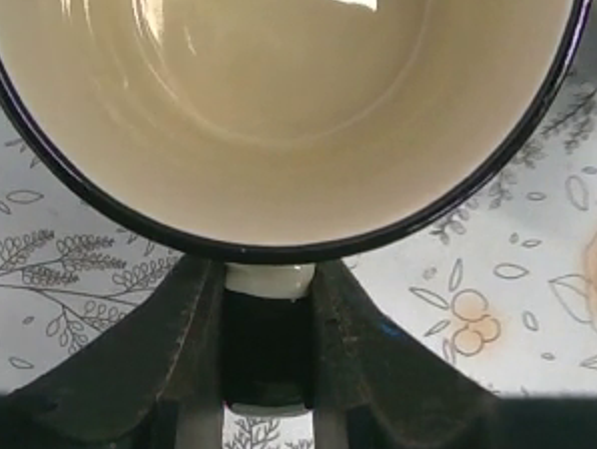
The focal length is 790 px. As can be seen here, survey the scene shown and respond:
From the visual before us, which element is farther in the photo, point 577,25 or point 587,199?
point 587,199

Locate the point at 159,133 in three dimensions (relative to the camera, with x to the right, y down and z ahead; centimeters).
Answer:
(-2.0, -1.3, 11.3)

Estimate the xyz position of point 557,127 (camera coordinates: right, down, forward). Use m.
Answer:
(0.069, -0.026, 0.210)

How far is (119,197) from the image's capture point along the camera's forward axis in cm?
10.4

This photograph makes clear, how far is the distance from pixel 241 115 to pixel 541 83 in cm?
4.3

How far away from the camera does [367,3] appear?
0.12m

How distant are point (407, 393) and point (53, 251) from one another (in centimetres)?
14.7

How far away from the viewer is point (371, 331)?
0.10 m

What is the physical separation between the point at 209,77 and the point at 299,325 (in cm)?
4.1

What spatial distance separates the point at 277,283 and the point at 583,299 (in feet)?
0.41

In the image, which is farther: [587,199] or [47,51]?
[587,199]

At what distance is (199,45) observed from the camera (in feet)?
0.38

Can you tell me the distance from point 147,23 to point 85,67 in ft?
0.04

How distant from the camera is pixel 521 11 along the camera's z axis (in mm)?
110

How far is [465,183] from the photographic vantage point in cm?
10.8

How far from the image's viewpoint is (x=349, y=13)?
11.9 cm

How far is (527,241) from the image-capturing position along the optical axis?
214mm

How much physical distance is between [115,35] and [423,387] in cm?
6.7

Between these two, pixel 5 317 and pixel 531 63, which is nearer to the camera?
pixel 531 63

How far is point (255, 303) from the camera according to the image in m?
0.12

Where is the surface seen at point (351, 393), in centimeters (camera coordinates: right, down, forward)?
(0.5, 1.7, 8.1)
